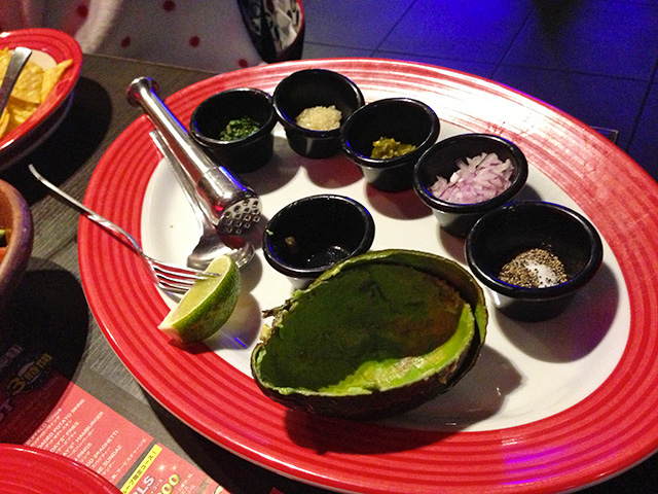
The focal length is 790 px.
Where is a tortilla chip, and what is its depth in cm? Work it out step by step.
Position in the image: (52, 77)
Endpoints: (41, 102), (69, 59)
Span in pixels = √((69 − 41)² + (102 − 59)²) = 51 px
Real span ≈ 3.6 cm
Depth = focal length × real span ÷ span in pixels = 790 × 3.6 ÷ 51 = 55.8 cm
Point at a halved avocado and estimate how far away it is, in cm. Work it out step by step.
Position in the image: (372, 336)
Endpoints: (253, 375), (483, 298)
Span in pixels = √((483 − 253)² + (375 − 298)²) = 243 px
Real span ≈ 11.2 cm
Depth = focal length × real span ÷ span in pixels = 790 × 11.2 ÷ 243 = 36.4 cm
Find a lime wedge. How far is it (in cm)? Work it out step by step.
Position in the image: (205, 304)
Endpoints: (175, 339), (236, 265)
Span in pixels = √((236 − 175)² + (339 − 265)²) = 96 px
Real span ≈ 4.9 cm
Depth = focal length × real span ÷ span in pixels = 790 × 4.9 ÷ 96 = 40.3 cm
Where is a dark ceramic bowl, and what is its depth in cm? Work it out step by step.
Position in the image: (526, 237)
Endpoints: (466, 256), (601, 253)
Span in pixels = √((601 − 466)² + (256 − 253)²) = 135 px
Real span ≈ 6.9 cm
Depth = focal length × real span ÷ span in pixels = 790 × 6.9 ÷ 135 = 40.4 cm
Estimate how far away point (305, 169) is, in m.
0.51
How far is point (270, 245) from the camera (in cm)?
42.5
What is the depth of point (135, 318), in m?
0.42
